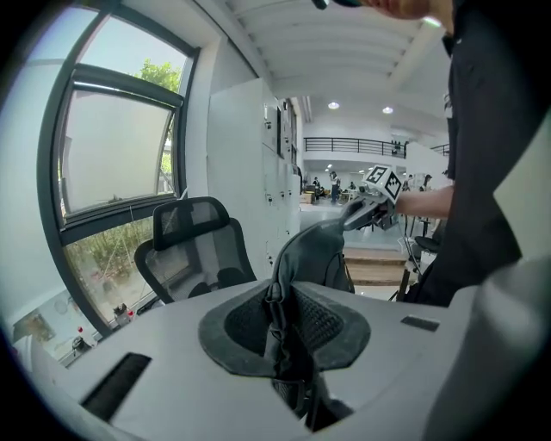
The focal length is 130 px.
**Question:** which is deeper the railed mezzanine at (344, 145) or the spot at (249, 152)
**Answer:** railed mezzanine at (344, 145)

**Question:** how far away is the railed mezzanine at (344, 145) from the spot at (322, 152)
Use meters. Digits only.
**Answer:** 1.192

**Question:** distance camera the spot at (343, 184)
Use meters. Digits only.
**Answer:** 6.514

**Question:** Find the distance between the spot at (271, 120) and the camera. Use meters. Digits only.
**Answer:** 0.767

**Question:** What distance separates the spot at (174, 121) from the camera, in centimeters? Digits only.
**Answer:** 70.3

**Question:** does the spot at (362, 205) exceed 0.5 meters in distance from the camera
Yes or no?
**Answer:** no

